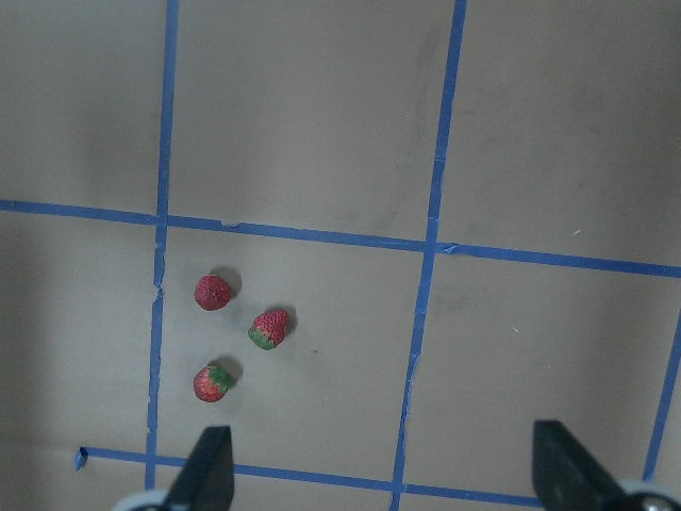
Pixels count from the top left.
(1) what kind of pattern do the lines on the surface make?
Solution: they cross each other to form a grid of large boxes.
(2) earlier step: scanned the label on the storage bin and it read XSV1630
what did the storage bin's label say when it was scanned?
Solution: XSV1630
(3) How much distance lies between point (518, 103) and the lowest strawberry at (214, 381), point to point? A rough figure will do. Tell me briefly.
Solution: About 36 cm apart.
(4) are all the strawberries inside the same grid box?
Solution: yes, all in one box
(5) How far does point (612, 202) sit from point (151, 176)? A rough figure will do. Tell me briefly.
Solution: They're about 40 cm apart.
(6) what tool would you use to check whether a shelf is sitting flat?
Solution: a spirit level
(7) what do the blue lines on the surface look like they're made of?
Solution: blue tape
